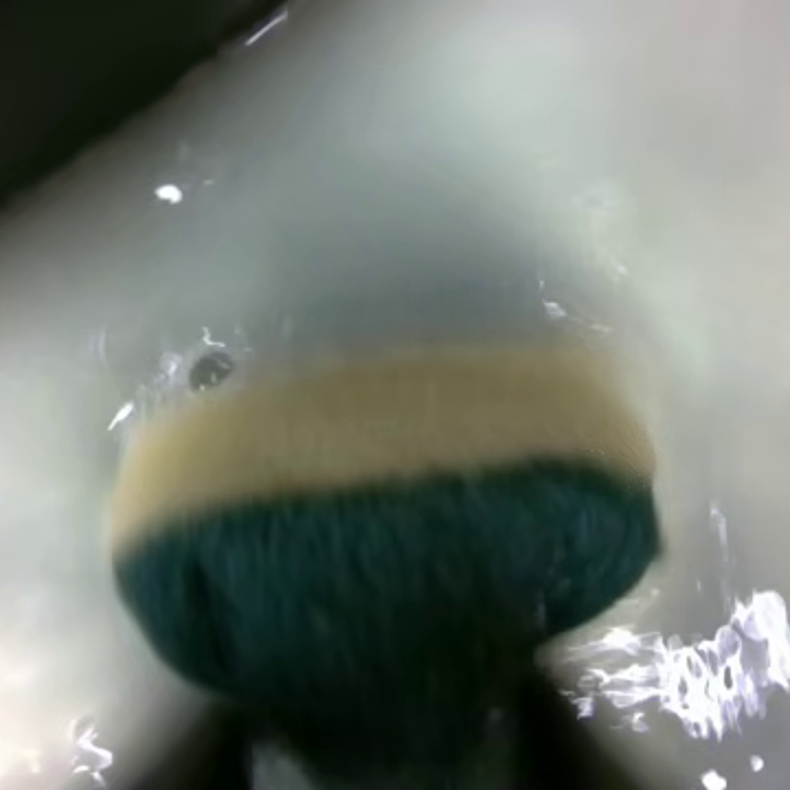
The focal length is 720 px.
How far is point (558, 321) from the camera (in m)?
0.087
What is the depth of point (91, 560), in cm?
9.1
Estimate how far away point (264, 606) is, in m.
0.077
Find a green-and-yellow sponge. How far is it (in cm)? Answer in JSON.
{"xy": [385, 508], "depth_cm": 7.8}
